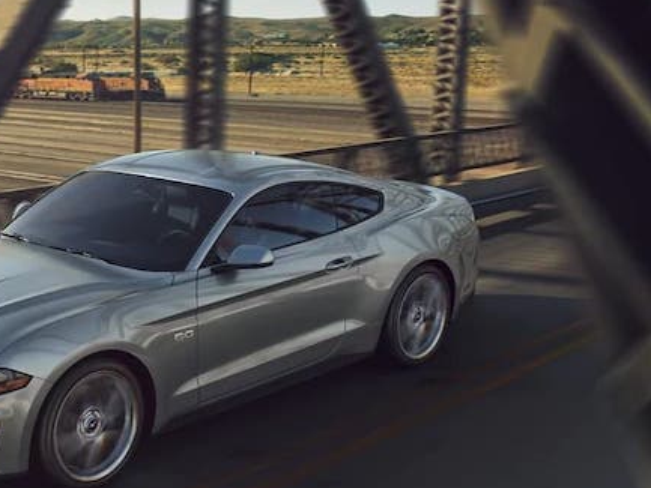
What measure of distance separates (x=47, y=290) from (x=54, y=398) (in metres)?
0.65

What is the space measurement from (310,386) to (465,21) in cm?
960

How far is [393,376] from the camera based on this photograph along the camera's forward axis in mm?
8083

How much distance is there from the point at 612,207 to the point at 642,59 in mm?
187

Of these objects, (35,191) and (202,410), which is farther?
(35,191)

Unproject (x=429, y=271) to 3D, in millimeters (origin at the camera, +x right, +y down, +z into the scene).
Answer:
(739, 196, 8315)

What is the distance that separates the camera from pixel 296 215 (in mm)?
7462

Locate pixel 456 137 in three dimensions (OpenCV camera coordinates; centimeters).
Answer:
(192, -157, 1727)

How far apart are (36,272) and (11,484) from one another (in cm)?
116

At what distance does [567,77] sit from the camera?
1.41 meters

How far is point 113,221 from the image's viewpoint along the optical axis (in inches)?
278

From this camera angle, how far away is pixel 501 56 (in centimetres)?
141

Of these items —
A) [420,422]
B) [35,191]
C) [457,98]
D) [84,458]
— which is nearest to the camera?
[84,458]

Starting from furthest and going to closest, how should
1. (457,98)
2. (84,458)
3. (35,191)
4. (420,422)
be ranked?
(457,98) → (35,191) → (420,422) → (84,458)

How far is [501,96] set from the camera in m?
1.60

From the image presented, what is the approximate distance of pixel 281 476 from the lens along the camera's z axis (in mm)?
6109

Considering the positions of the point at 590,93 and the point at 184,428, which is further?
the point at 184,428

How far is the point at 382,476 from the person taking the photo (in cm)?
618

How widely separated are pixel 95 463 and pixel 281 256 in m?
1.84

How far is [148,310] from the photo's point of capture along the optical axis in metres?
6.13

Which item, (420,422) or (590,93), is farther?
(420,422)

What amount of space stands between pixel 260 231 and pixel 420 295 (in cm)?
165

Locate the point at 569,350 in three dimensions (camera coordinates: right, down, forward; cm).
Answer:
(185, 81, 887)
